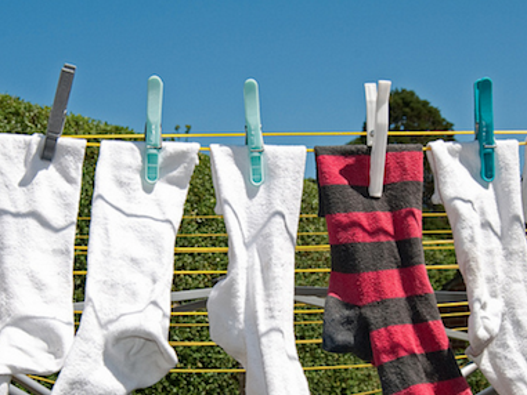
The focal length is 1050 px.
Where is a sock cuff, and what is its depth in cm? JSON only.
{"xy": [360, 163], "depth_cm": 79.9}
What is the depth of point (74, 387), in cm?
71.8
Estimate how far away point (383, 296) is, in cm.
77.4
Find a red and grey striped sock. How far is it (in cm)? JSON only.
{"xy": [399, 319], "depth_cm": 77.1}
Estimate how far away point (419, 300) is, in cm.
77.7
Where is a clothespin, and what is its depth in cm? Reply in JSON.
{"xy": [376, 133], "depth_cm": 77.7}
